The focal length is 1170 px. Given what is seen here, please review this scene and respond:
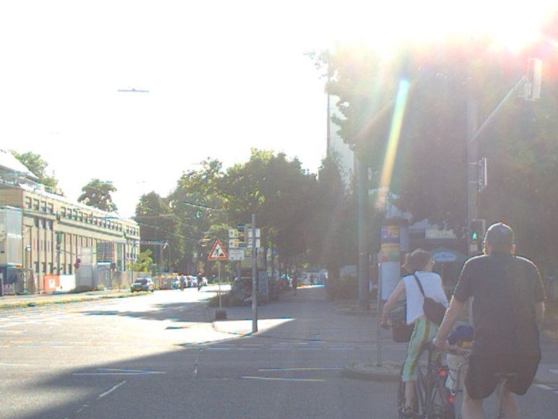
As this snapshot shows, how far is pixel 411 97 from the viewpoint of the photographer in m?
42.6

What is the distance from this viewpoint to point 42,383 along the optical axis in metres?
16.2

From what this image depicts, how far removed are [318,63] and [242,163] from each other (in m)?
27.8

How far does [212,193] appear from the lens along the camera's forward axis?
71029 mm

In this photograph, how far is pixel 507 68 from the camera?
122 feet

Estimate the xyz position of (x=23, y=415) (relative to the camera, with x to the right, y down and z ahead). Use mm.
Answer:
(-2737, 2106, 12617)

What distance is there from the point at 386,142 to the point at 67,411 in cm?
2864

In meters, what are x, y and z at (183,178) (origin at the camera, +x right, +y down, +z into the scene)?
(-5.74, -1.81, 71.33)

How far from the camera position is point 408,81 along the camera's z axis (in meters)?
41.1

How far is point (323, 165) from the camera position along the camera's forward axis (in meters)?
79.0

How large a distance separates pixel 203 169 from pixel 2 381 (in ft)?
178

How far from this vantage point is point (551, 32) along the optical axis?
127ft

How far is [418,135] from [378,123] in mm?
2953

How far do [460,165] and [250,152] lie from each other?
1253 inches

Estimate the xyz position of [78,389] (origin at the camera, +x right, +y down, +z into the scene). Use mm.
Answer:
(-2581, 2214, 15133)

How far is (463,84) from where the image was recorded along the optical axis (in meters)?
37.3

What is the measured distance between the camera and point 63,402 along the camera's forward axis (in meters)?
13.7
